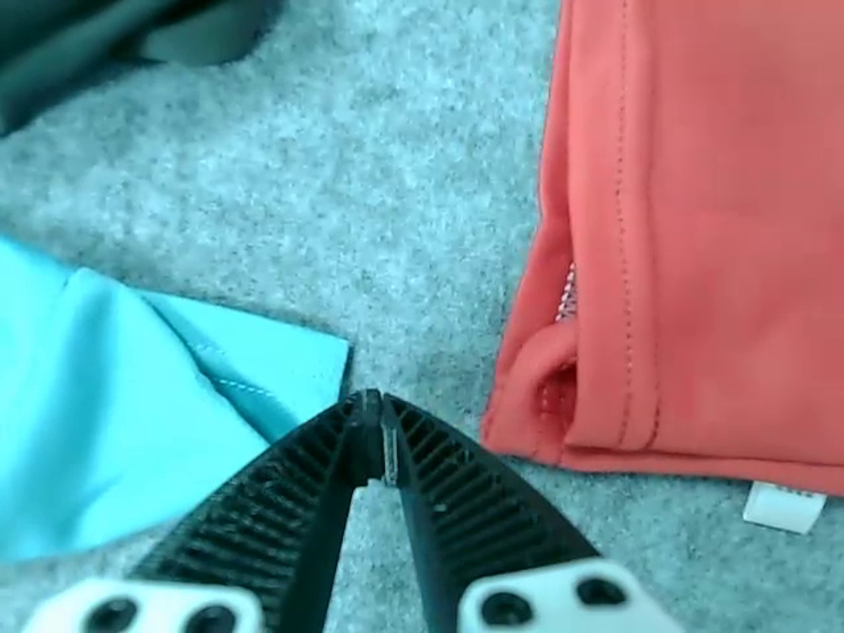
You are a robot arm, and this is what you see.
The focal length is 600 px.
What length does the small white label located at (786, 508) have? roughly 1.6 centimeters
Can you tell how far the teal shirt located at (106, 423) is from the camera? roughly 12.9 centimeters
What's the distance from my viewpoint to the small white label located at (786, 508)? roughly 13.9 centimeters
